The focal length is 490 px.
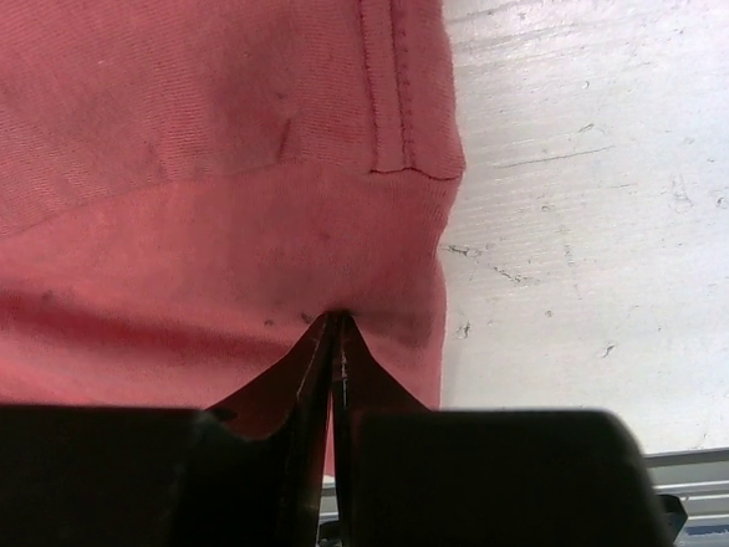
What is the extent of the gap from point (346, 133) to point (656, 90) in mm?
67

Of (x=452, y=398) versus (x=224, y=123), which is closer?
(x=224, y=123)

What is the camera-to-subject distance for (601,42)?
9.8 centimetres

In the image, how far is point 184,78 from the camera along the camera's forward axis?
10.1 cm

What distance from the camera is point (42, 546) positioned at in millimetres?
28

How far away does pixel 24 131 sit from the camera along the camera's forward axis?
10.9cm

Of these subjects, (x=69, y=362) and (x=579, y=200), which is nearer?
(x=579, y=200)

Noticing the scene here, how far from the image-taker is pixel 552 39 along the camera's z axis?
0.319 ft

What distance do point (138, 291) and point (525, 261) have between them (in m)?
0.11

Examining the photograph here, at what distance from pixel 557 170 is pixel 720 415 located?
0.15 meters

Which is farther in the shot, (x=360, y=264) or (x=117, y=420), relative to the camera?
(x=360, y=264)

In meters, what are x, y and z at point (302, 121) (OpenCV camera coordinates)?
(-0.014, -0.034, 0.108)

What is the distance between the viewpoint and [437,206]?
0.12m

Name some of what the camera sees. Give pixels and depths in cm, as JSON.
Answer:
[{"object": "salmon-pink fabric", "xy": [182, 154], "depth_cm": 11.4}]

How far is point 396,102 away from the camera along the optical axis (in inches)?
4.08

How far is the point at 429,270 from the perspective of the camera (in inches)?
5.27

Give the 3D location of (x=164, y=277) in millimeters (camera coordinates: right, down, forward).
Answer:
(-58, 1, 139)

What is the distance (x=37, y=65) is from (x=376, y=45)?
70 mm
